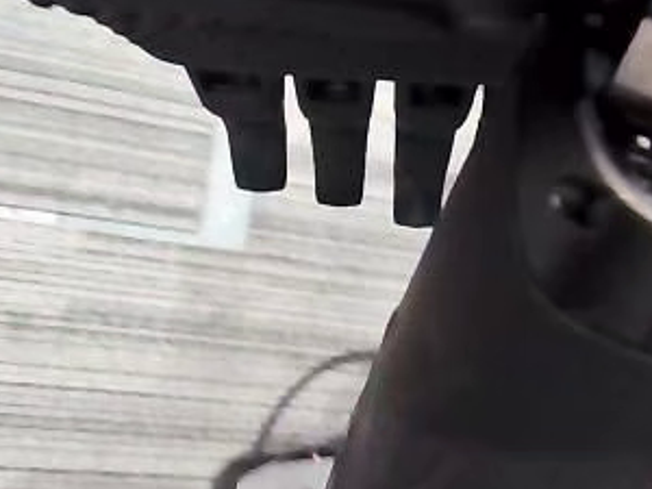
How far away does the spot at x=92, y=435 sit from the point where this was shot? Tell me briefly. 58.6 centimeters or so.
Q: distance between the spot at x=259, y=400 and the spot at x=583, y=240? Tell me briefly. Approximately 57.8 centimeters.
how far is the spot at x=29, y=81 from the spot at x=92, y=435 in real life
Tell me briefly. Straight line: 32.9 centimeters.
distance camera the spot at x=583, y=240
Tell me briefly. It's 6.0 centimeters away.
